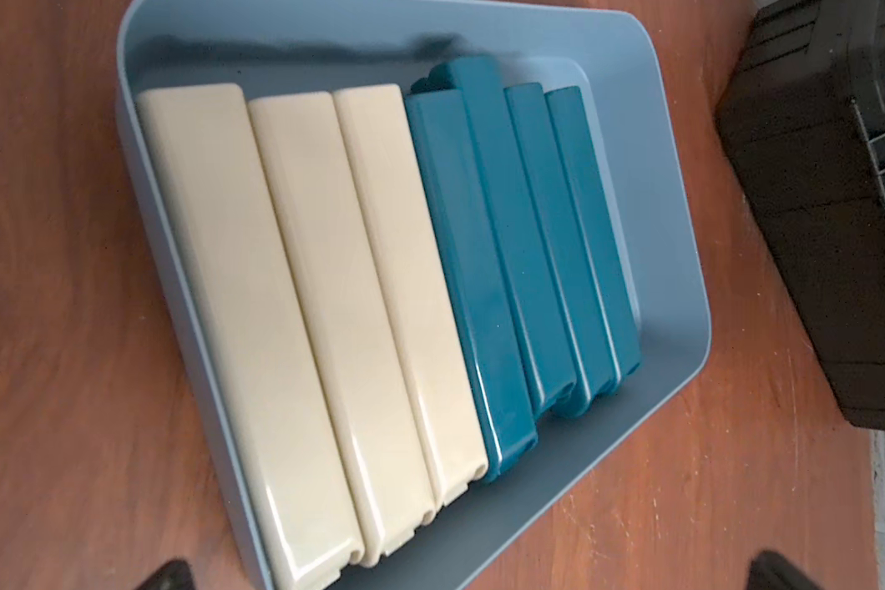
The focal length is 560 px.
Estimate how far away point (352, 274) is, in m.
0.18
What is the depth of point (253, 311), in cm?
15.4
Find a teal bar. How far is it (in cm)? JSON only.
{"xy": [565, 103], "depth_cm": 26.0}
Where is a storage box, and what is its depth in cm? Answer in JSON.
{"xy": [275, 37], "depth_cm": 19.5}
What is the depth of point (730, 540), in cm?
39.9
